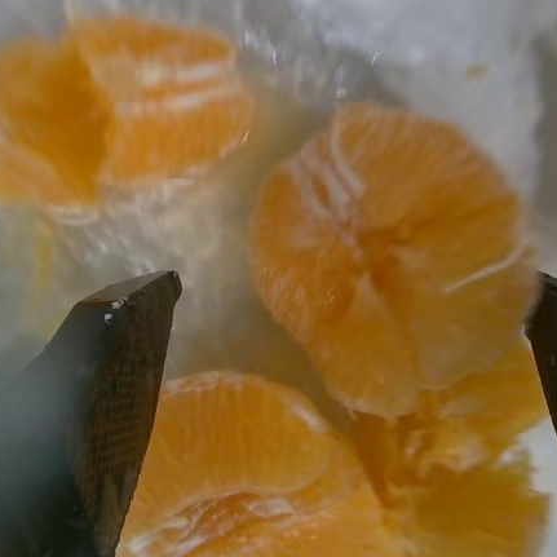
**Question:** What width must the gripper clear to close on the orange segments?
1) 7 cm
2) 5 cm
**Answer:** 2)

